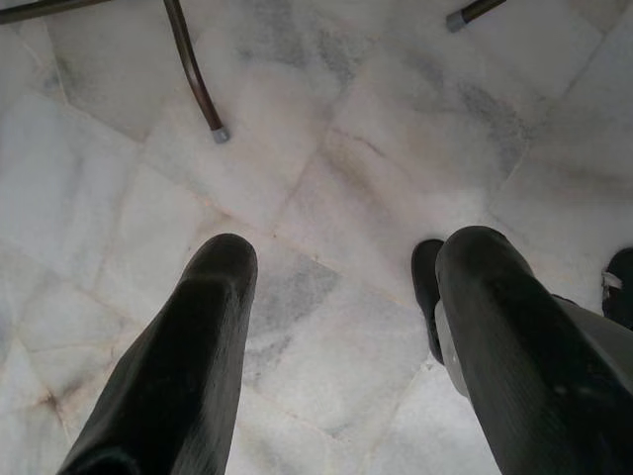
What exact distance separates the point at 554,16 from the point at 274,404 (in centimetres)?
71.1

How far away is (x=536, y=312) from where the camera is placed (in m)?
0.067

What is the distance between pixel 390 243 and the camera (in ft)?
1.976

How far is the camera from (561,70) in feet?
1.860

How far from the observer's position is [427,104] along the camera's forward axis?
592mm

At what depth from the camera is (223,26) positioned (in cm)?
63.2

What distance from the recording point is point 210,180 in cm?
63.9

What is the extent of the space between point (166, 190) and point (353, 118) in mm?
320

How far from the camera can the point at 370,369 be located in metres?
0.614

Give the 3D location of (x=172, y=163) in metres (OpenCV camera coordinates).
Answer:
(-0.239, -0.118, 0.649)

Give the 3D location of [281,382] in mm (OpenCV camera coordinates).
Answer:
(-62, 231, 639)

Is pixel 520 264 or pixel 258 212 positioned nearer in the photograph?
pixel 520 264

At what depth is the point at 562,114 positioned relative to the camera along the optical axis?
0.568 metres

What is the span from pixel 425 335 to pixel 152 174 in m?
0.500

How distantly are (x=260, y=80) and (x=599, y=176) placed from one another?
513 millimetres

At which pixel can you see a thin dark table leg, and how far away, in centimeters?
(197, 79), 55.9 centimeters

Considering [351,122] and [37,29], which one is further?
[37,29]

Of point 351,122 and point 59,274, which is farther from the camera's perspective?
point 59,274
